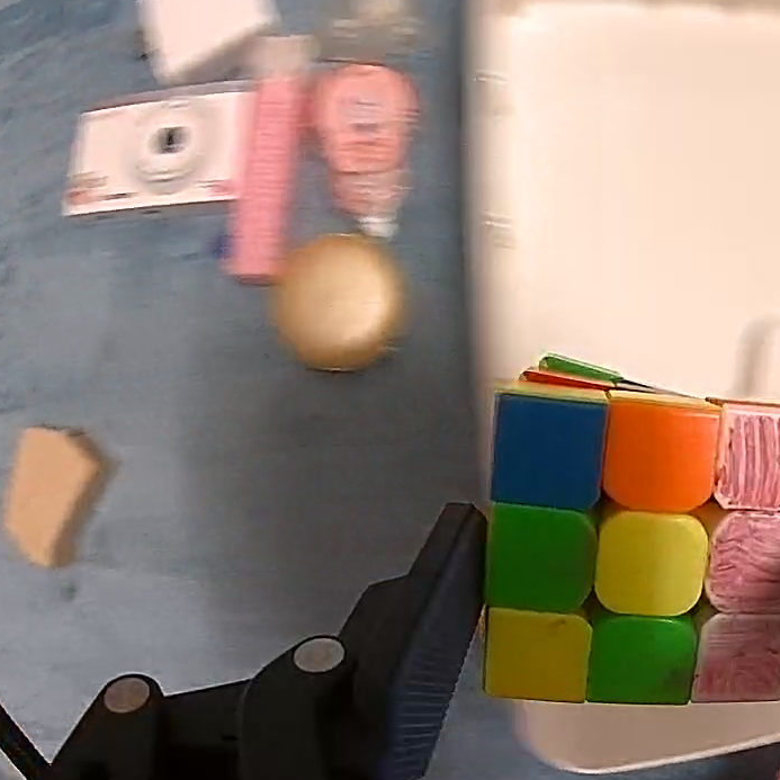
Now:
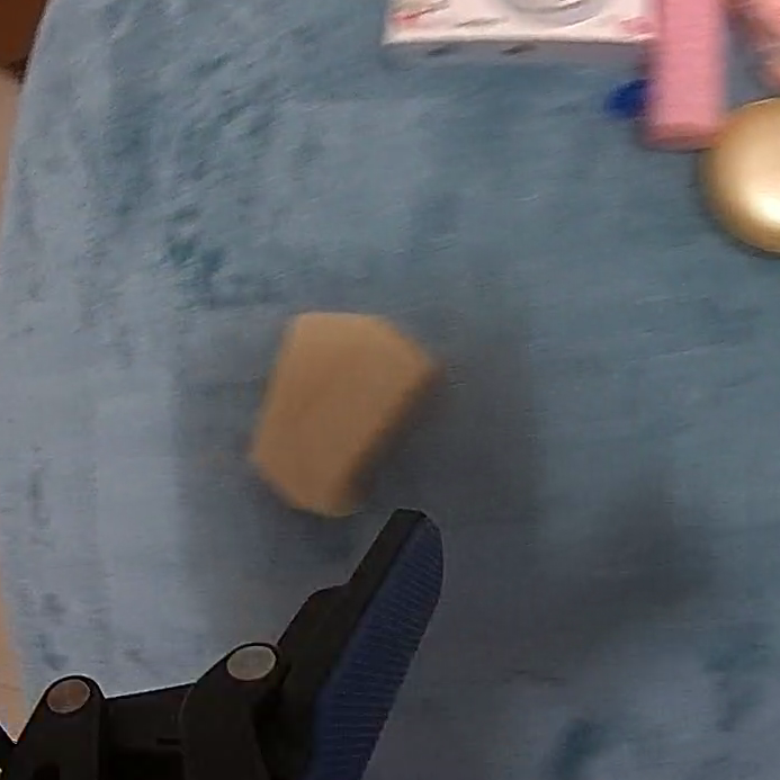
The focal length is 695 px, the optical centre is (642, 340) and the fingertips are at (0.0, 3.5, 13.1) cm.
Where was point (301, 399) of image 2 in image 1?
[28, 489]
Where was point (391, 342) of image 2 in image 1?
[74, 450]
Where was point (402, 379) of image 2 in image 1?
[80, 477]
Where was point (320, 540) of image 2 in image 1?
[59, 584]
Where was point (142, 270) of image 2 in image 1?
out of view
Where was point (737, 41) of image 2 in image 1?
[319, 180]
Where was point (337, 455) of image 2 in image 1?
[48, 530]
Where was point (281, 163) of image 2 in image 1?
[20, 306]
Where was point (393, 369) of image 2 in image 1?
[74, 470]
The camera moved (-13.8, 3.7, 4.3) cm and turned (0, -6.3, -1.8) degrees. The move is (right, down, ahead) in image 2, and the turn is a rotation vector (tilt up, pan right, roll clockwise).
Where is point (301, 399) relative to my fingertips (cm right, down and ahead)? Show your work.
In image 1: (28, 489)
Lens distortion: too large to triangulate
Depth by eye ≈ 18.5 cm
Right of the camera ≈ -10.0 cm
Down from the camera ≈ 1.7 cm
From the fingertips = (right, down, depth) − fingertips = (-10.0, 1.7, 18.5) − (0.0, 3.5, 13.1) = (-10.0, -1.8, 5.4) cm
Between the fingers? no
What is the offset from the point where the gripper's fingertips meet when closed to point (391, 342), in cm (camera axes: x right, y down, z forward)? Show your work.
In image 1: (74, 450)
Lens distortion: too large to triangulate
Depth by eye ≈ 19.0 cm
Right of the camera ≈ -7.2 cm
Down from the camera ≈ 0.1 cm
From the fingertips = (right, down, depth) − fingertips = (-7.2, 0.1, 19.0) − (0.0, 3.5, 13.1) = (-7.2, -3.4, 5.9) cm
Between the fingers? no
